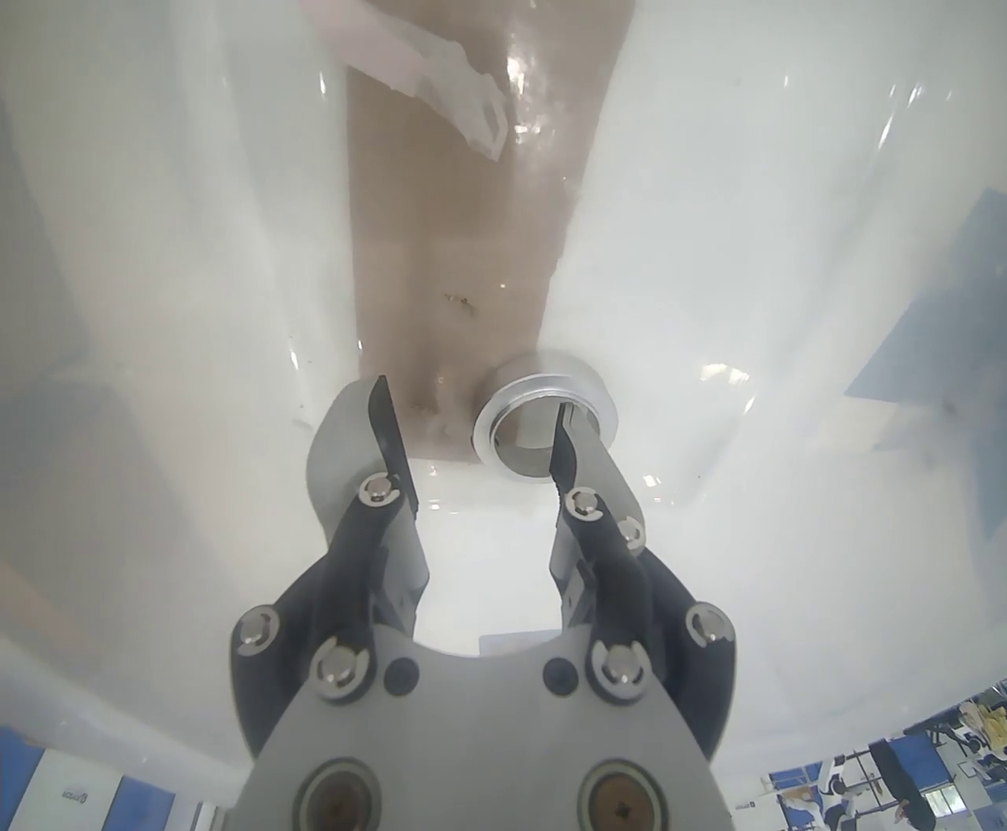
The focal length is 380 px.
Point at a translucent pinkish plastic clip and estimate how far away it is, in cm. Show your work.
Location: (440, 86)
Edge pixels: (392, 88), (428, 32)
Span in pixels = sqrt((428 - 392)^2 + (88 - 32)^2) = 67 px
Real span: about 1.4 cm
Depth = focal length * real span / span in pixels = 380 * 1.4 / 67 = 7.9 cm
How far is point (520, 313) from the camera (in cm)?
11.8
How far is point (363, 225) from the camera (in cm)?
10.1
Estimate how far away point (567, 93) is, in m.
0.085
